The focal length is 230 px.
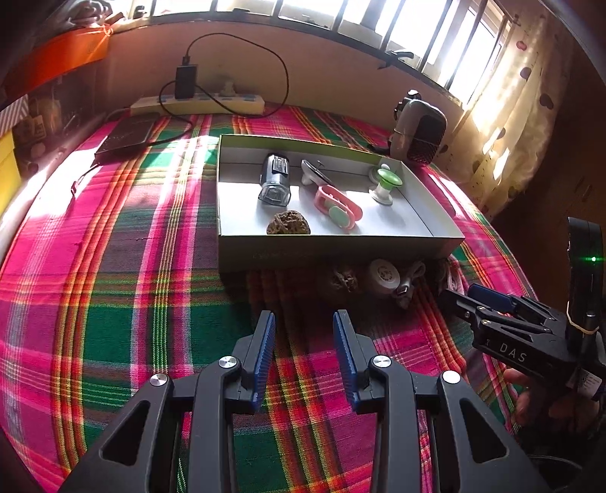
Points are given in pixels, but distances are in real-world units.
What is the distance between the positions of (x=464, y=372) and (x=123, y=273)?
0.272m

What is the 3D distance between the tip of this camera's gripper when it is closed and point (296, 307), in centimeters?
1.9

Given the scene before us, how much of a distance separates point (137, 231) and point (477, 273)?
0.366m

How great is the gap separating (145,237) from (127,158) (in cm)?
14.4

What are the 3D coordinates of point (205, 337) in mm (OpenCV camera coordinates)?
(-56, 46, 120)

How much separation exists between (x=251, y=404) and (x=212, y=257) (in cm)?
11.3

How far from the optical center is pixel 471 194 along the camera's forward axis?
2.349 feet

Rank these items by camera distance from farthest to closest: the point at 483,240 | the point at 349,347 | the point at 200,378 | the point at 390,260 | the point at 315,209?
the point at 483,240 → the point at 315,209 → the point at 390,260 → the point at 349,347 → the point at 200,378

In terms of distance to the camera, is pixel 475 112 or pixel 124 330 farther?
pixel 475 112

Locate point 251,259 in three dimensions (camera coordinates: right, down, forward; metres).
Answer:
(-0.032, 0.001, 0.143)

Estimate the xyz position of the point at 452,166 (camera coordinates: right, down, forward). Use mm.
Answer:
(543, -332, 678)

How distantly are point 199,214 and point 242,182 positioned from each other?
5.8cm

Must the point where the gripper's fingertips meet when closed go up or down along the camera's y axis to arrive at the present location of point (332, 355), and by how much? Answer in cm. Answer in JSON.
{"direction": "down", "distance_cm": 2.5}

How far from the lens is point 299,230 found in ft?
0.508

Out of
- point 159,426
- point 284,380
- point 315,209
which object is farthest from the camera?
point 315,209

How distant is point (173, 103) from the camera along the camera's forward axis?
0.293m

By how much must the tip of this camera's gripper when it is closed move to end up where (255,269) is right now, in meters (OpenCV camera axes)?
(-0.031, -0.027, 0.022)

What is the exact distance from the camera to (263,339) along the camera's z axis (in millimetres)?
93

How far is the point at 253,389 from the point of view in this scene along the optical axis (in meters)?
0.070

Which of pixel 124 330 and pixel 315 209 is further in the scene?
pixel 315 209

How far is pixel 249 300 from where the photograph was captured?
143 mm

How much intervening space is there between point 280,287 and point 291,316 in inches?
0.84

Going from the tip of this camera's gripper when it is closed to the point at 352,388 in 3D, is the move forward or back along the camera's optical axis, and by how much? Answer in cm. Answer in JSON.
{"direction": "back", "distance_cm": 6.0}

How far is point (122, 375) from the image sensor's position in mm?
89

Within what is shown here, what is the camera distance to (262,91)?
0.430 meters

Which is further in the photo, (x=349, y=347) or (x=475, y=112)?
(x=475, y=112)

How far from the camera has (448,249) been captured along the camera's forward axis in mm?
216
